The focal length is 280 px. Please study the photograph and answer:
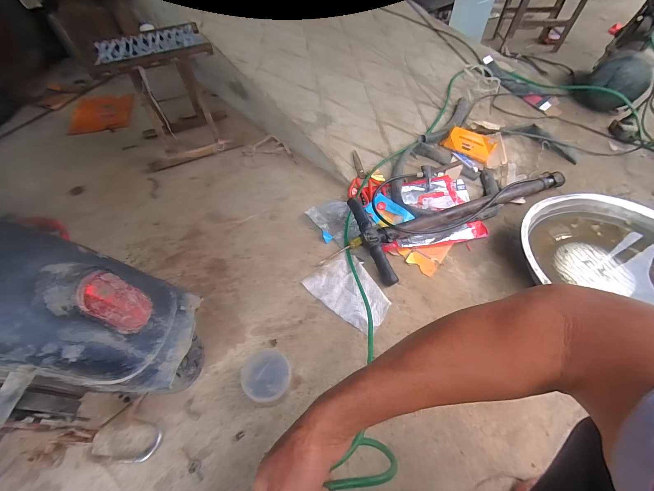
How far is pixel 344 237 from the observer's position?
748 mm

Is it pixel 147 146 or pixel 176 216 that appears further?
pixel 147 146

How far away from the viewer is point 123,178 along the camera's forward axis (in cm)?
89.8

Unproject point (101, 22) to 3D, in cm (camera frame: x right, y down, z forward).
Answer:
(-108.1, -106.7, 135.7)

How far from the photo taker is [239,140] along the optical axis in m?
1.017

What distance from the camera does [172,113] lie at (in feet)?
3.789

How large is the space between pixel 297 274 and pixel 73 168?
88.7cm

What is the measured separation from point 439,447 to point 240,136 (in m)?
1.060

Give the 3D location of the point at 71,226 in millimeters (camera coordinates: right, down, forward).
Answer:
(-711, -53, 788)

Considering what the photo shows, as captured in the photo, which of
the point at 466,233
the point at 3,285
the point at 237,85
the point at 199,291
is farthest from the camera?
the point at 237,85

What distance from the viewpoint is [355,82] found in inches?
42.09

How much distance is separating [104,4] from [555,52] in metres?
2.317

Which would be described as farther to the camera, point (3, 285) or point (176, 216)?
point (176, 216)

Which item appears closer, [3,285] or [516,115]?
[3,285]

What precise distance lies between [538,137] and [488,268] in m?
0.618

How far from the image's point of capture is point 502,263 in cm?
71.2

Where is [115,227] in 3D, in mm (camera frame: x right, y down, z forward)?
(-593, -50, 795)

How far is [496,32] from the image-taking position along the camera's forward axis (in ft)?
5.457

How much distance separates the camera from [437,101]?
108.4 cm

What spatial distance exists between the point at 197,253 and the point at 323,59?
0.896 metres

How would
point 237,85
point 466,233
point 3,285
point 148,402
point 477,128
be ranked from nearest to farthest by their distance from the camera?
point 3,285
point 148,402
point 466,233
point 477,128
point 237,85

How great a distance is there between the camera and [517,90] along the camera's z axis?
1.177 meters

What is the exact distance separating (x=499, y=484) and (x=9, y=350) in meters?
0.651
